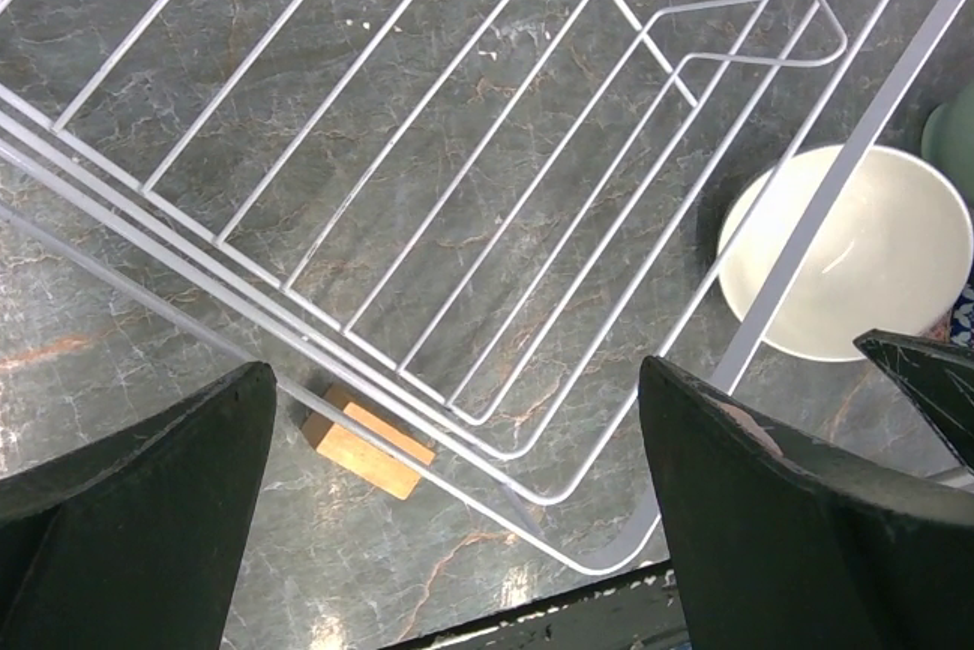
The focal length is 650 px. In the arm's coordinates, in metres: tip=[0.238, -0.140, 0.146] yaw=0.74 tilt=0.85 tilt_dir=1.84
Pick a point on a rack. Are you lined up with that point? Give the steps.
Rack: at (458, 398)
Spot straight below the gripper: (303, 295)
Offset right in the image ≈ 0.074 m
Offset up in the image ≈ -0.057 m
Image right, in the arm's axes = (cos(yaw), sin(yaw)) = (cos(0.74), sin(0.74)) = (0.738, 0.674)
Image up, in the arm's axes = (-sin(yaw), cos(yaw)) = (-0.674, 0.738)
Move = offset right · image right + offset up · image up = 0.074 · (0.738, 0.674) + (-0.057) · (-0.674, 0.738) = (0.093, 0.008) m
New position = tip + move = (0.238, -0.140) + (0.093, 0.008) = (0.331, -0.132) m
Length of the move = √(0.093² + 0.008²) = 0.093 m
Lined up (within 0.02 m)? 0.093 ≥ 0.02, so no
